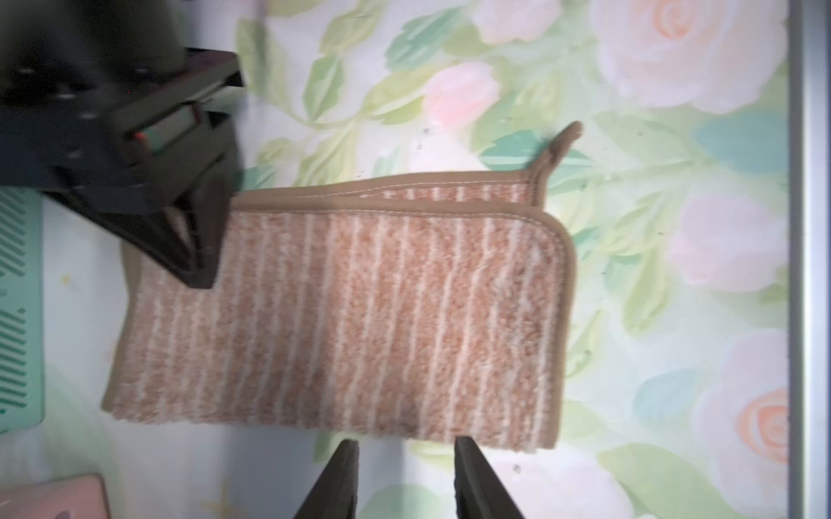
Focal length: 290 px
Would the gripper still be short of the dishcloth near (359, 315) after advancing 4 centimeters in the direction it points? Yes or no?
yes
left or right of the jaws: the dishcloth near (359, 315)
left
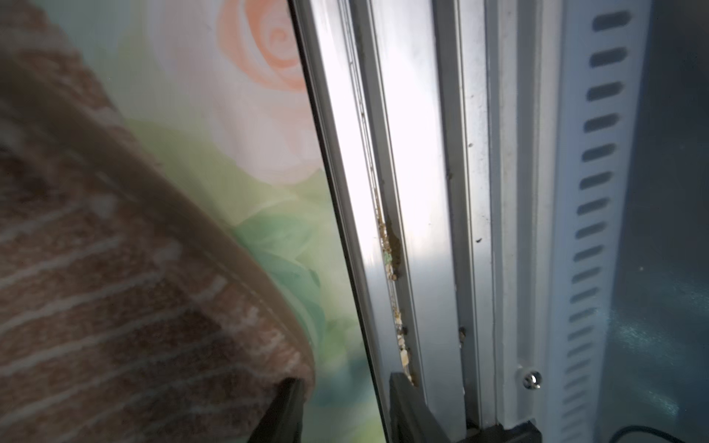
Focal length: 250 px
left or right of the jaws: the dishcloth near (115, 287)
left
